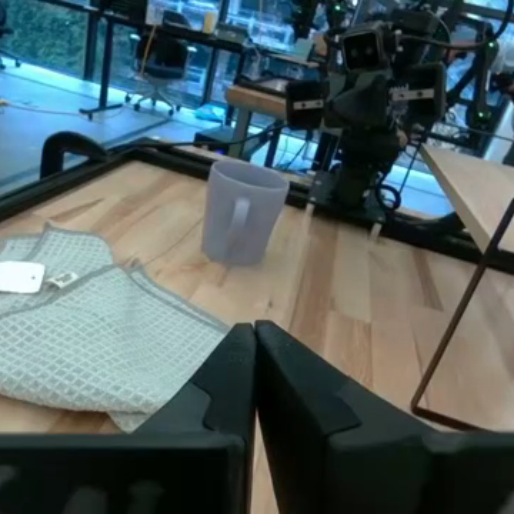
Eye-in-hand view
Relative to the end effector, the cloth near column 97, row 344 falls on the left.
The approach-axis offset between the TCP and the cloth near column 97, row 344 is 184 millimeters.
On the wrist cam picture, the cloth near column 97, row 344 is away from where the fingers aim, vertically, by 107 millimeters down.
